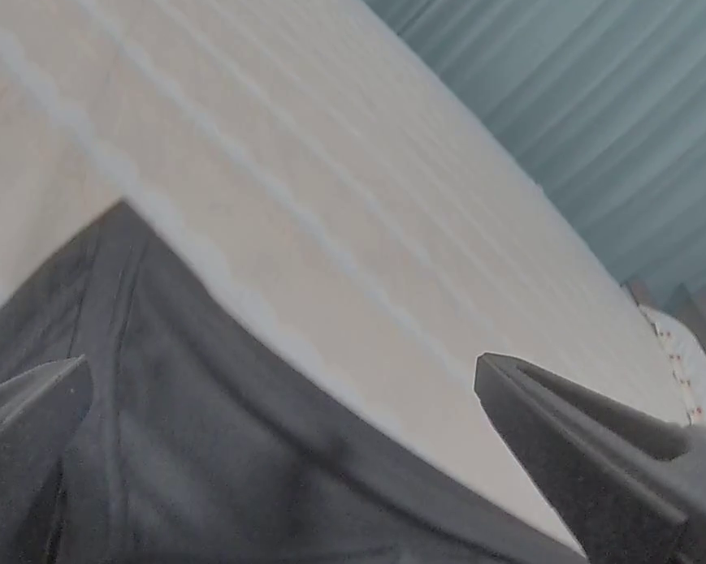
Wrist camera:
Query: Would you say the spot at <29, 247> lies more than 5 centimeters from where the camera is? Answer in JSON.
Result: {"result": true}
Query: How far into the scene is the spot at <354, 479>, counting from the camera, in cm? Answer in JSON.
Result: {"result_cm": 15.6}
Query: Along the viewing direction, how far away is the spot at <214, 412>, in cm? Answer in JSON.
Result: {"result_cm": 13.0}
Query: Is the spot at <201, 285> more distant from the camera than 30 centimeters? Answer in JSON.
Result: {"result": false}
